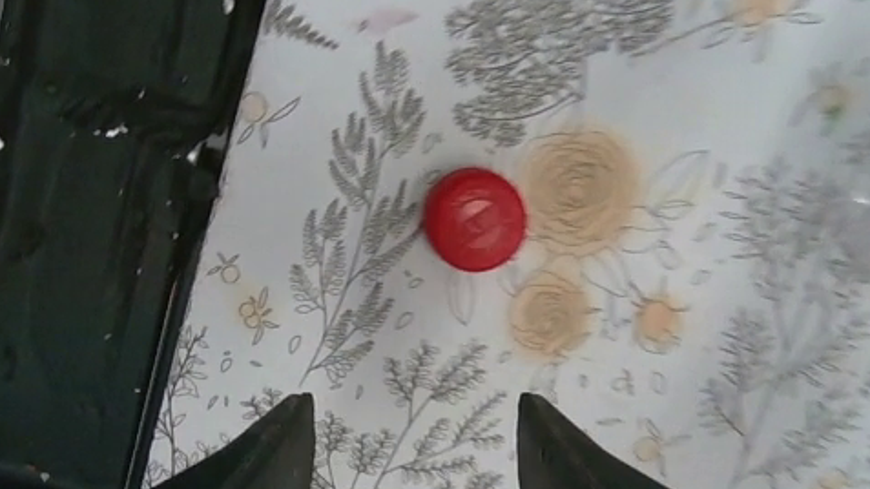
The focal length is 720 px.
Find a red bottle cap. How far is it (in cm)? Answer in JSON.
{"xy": [475, 212], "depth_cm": 21.8}
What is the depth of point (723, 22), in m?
0.220
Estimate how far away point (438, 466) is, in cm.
25.4
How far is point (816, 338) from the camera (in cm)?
25.4
